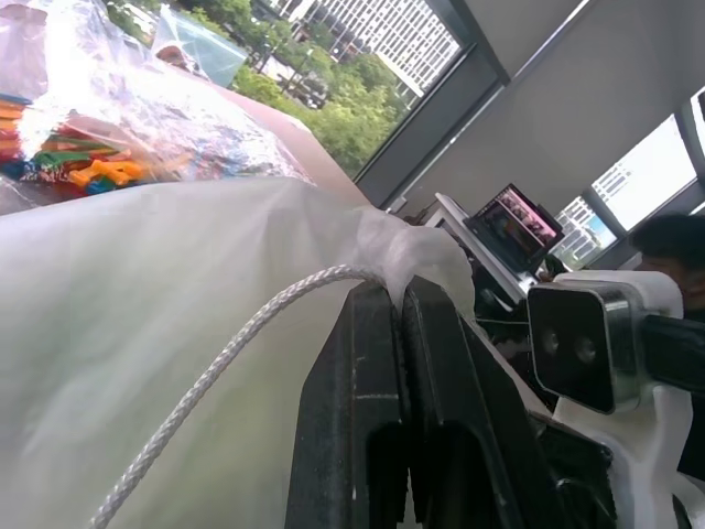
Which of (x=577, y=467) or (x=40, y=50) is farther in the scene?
(x=40, y=50)

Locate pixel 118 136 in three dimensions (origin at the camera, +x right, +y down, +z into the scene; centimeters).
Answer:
(-15.6, -8.6, 28.6)

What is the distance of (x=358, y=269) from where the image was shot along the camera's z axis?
0.095 metres

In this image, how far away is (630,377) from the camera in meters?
0.123

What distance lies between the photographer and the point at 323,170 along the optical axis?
684 millimetres

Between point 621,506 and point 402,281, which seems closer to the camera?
point 402,281

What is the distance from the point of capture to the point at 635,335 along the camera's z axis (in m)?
0.124

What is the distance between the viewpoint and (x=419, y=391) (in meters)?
0.065

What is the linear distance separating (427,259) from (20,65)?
0.980 ft

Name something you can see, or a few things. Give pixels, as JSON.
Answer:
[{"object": "thin white cord", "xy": [210, 380]}]

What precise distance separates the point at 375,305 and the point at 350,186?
65.4 centimetres

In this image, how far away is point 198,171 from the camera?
0.339 m

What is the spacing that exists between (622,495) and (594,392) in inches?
1.26

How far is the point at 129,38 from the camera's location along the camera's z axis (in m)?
0.350

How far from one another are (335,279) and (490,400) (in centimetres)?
4.5

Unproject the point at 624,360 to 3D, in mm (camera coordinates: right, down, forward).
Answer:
(75, 27, 123)

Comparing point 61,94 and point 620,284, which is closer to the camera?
point 620,284

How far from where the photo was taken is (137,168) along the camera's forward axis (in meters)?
0.286
